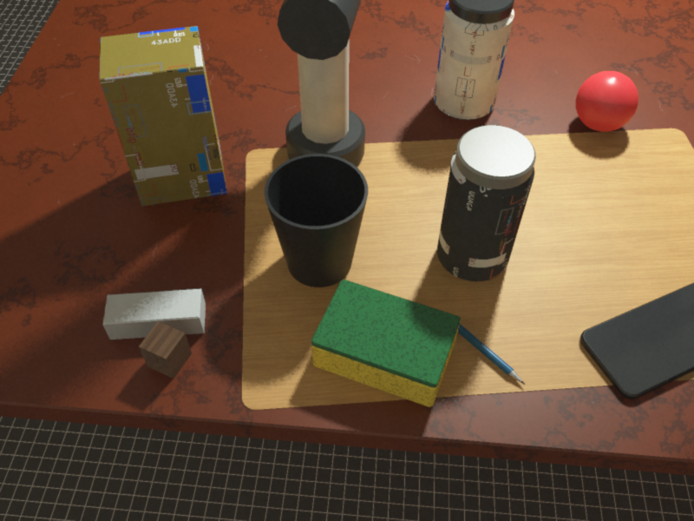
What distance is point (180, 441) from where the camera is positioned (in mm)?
1304

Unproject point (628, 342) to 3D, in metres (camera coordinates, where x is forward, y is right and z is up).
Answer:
(0.619, 0.251, -0.073)

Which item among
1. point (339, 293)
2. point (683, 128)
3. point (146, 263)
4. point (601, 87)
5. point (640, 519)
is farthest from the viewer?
point (640, 519)

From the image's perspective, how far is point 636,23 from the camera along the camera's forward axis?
94.1cm

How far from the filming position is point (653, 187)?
75.0 centimetres

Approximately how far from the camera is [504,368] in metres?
0.60

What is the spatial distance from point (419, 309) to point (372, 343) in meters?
0.05

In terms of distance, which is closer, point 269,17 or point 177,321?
point 177,321

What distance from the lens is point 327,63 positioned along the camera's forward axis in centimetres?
66.1

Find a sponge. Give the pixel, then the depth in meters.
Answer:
(385, 341), 0.581 meters

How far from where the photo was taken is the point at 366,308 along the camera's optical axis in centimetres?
60.2

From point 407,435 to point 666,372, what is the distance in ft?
0.76

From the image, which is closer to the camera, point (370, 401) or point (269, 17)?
point (370, 401)

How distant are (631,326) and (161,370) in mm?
420

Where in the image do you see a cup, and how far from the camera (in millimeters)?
[317, 204], 671 millimeters

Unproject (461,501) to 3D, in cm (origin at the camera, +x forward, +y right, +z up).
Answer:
(123.6, 20.3, -42.8)

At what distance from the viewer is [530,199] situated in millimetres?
738

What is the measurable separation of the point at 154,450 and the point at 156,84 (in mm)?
865

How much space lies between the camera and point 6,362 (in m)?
0.61
